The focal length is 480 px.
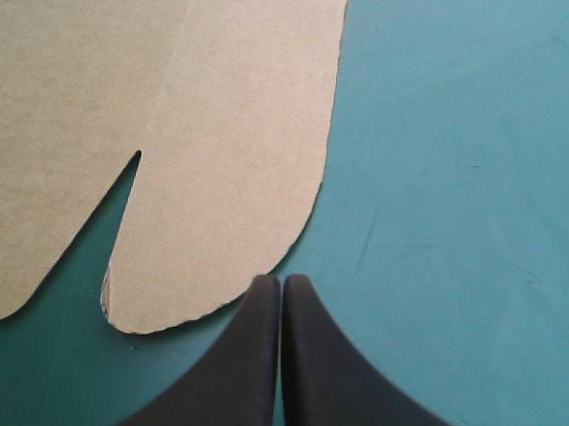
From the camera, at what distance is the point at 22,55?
274mm

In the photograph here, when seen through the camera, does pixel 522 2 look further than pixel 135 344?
Yes

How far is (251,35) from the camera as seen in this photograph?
285 mm

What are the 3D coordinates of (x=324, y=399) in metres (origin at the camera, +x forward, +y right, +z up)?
(0.070, 0.006, -0.026)

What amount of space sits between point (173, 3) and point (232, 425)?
0.287 m

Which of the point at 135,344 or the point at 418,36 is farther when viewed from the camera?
the point at 418,36

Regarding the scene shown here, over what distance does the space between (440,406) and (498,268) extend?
0.231 feet

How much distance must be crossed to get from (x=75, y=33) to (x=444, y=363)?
26.9 cm

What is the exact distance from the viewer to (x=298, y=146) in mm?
256

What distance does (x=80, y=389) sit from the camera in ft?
0.692

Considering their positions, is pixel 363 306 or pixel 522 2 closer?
pixel 363 306

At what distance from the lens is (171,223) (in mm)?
238

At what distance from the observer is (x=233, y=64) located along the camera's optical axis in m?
0.276

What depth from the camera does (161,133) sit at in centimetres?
25.7

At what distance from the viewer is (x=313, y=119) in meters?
0.263

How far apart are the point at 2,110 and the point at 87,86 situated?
4.6 centimetres

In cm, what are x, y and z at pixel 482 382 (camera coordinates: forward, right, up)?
(21.6, 8.5, -7.3)

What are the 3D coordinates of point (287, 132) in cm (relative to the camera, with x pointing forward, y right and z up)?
(26.0, 0.2, 4.4)

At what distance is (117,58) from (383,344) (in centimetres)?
21.2

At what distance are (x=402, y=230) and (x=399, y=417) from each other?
18.2cm

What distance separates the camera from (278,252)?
234 mm
